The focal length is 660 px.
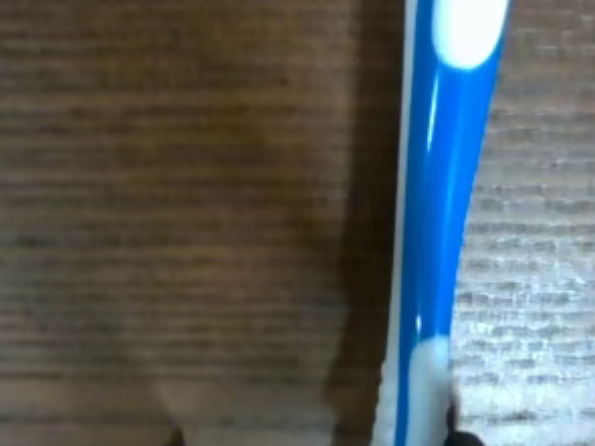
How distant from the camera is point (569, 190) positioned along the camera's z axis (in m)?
0.083

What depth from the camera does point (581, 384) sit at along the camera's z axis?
0.314ft

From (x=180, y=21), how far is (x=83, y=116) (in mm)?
16

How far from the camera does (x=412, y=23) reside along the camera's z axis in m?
0.069

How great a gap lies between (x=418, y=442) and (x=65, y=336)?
0.161 feet

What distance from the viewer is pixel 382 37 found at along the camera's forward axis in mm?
74

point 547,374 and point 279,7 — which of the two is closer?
point 279,7

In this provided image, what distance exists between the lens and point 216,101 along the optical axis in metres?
0.075

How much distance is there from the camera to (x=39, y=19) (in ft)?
0.229

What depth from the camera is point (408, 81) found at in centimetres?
7.1

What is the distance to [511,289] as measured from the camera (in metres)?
0.088

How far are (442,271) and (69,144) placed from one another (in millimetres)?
46

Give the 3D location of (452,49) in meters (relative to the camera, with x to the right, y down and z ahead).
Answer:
(0.016, -0.018, 0.067)

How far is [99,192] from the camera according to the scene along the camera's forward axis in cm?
7.8

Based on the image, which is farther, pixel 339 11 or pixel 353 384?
pixel 353 384

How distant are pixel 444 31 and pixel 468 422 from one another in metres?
0.059

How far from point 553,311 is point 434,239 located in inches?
1.02

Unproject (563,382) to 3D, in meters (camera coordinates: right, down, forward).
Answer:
(0.039, 0.023, 0.095)

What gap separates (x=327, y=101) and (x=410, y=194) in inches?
0.56

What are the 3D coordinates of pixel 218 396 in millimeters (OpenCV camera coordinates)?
(-11, 24, 91)
